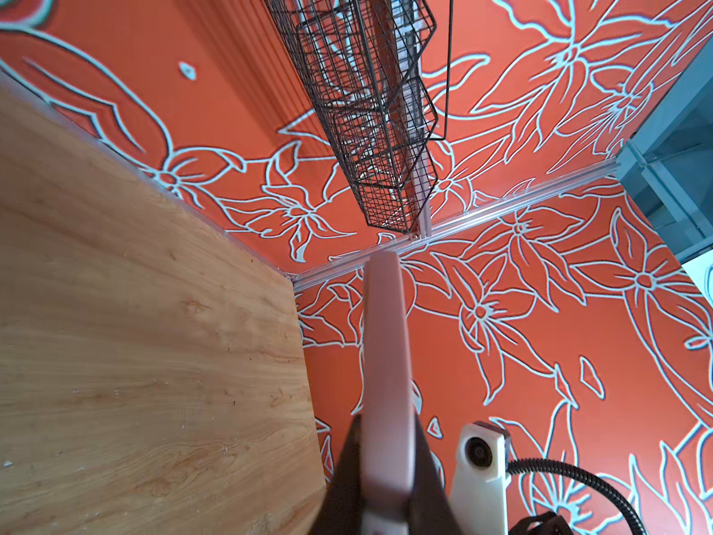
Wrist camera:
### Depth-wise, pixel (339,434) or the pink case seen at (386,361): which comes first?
pink case seen at (386,361)

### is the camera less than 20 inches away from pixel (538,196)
no

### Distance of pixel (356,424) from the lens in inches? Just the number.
3.4

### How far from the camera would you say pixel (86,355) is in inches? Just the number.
11.6

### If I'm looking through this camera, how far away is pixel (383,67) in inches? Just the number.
15.2

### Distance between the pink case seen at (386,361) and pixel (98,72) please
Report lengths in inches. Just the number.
17.6

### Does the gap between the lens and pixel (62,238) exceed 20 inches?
no

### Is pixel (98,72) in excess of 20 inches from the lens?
no

